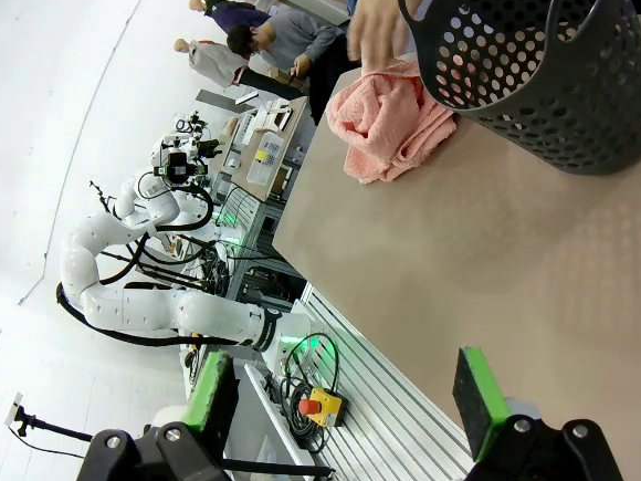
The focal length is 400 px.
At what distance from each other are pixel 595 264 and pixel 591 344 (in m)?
0.09

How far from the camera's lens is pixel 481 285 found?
0.50m

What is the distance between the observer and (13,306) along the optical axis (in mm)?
2815

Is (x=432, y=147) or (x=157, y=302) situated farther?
(x=157, y=302)

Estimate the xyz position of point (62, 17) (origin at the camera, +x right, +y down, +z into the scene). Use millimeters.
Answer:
(-2298, -1993, 2636)

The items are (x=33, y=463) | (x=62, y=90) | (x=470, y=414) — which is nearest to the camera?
(x=470, y=414)

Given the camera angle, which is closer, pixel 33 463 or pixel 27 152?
pixel 33 463

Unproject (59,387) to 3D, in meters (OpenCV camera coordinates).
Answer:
(-1.955, 1.076, 2.397)

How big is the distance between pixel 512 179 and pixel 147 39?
11.511 feet

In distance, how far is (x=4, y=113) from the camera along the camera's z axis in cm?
269.8

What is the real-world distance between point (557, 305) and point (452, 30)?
0.34 metres

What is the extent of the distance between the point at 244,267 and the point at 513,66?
191.2 cm

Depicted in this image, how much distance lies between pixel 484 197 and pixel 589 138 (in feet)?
0.78

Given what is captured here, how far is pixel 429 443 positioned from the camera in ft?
2.12

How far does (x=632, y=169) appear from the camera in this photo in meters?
0.34

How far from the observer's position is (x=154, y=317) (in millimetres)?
931

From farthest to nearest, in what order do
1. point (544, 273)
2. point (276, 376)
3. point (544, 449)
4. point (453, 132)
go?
1. point (276, 376)
2. point (453, 132)
3. point (544, 273)
4. point (544, 449)

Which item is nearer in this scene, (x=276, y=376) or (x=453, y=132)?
(x=453, y=132)

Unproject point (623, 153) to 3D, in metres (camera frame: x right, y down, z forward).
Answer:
(0.313, -0.093, 0.324)

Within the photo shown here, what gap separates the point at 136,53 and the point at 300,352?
3.14 metres

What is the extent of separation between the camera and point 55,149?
9.895 feet

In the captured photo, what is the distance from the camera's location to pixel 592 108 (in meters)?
0.28

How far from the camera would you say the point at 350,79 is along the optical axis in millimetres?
1123
